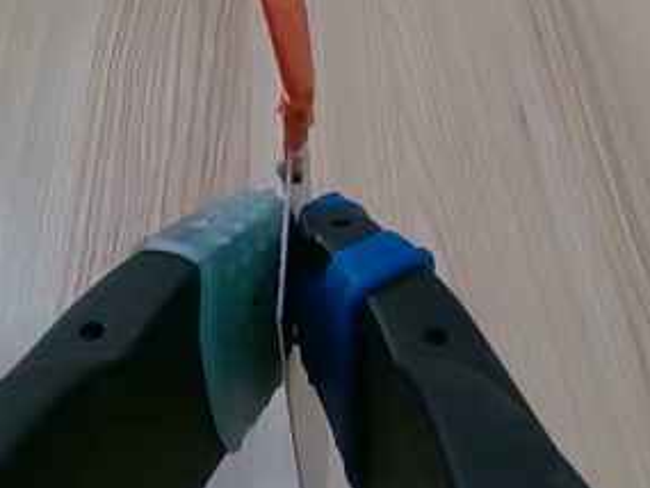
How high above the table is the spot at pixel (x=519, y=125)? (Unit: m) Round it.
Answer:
0.00 meters.
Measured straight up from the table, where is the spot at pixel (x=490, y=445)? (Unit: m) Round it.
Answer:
0.26 meters.
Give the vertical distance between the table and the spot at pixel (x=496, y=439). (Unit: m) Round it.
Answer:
0.26 meters.
